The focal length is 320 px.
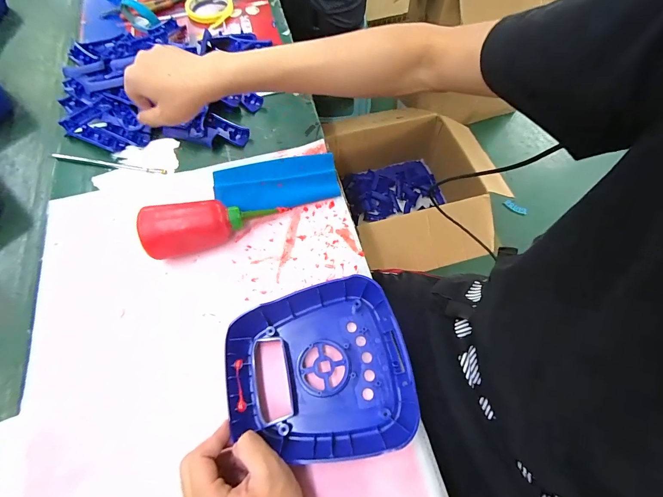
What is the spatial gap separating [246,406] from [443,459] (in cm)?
28.9

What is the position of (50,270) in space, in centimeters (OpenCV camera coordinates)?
(-36.4, 2.8, 41.3)

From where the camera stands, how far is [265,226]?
0.43 meters

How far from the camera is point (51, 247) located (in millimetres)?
427

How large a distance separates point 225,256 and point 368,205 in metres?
0.90

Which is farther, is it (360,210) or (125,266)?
(360,210)

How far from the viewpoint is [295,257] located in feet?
1.35

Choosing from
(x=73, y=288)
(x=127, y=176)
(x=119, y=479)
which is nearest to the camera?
(x=119, y=479)

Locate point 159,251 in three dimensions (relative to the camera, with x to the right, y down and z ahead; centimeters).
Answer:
(-20.3, 0.4, 37.8)

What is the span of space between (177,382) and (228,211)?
0.21m

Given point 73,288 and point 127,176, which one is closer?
point 73,288

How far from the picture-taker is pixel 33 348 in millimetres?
373

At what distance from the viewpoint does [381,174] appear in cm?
128.6

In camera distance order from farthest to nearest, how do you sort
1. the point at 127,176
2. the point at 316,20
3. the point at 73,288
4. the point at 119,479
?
1. the point at 316,20
2. the point at 127,176
3. the point at 73,288
4. the point at 119,479

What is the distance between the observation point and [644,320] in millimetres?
252

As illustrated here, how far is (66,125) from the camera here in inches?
20.01

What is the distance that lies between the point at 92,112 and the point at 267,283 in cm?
41.6

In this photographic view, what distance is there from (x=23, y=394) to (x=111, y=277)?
0.15 meters

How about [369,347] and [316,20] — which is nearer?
[369,347]

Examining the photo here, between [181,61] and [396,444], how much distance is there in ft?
1.45

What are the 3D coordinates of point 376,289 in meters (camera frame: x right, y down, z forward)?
(0.049, 0.045, 0.350)

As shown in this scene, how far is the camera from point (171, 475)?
1.058 ft

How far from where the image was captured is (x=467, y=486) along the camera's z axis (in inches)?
16.63
